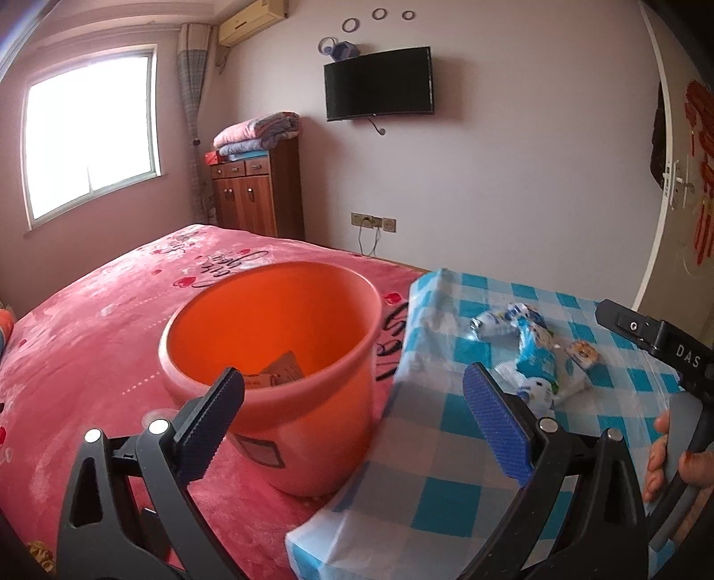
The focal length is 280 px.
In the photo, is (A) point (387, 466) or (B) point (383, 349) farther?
(B) point (383, 349)

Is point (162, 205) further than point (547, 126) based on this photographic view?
Yes

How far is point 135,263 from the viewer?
1.037 meters

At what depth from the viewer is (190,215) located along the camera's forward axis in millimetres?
2299

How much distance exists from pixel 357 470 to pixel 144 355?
0.568m

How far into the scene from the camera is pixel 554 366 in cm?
26.6

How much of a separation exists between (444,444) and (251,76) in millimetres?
2747

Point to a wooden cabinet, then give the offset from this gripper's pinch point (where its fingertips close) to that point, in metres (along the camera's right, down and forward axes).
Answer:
[256, 191], offset (-0.737, -0.795, 1.765)

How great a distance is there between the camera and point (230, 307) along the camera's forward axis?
30.5 cm

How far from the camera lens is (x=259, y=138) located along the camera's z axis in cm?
153.8

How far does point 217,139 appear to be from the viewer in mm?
1741

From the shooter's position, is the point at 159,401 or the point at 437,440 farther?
the point at 159,401

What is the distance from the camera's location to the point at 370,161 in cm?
162.4

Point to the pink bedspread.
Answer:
[111,312]

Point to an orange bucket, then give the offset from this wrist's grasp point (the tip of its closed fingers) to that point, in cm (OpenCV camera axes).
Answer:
[276, 353], offset (-10.5, 5.0, 23.1)

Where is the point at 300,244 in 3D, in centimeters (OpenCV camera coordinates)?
(-19.9, -17.9, 101.5)

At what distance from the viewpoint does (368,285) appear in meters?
0.265

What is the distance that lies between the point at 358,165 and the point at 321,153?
0.318 meters

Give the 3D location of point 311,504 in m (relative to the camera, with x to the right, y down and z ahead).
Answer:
(-0.053, 0.271, 0.267)

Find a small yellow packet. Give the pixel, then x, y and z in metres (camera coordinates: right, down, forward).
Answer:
[582,354], at (0.343, 0.094, 0.294)

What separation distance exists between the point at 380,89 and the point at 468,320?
1475 millimetres
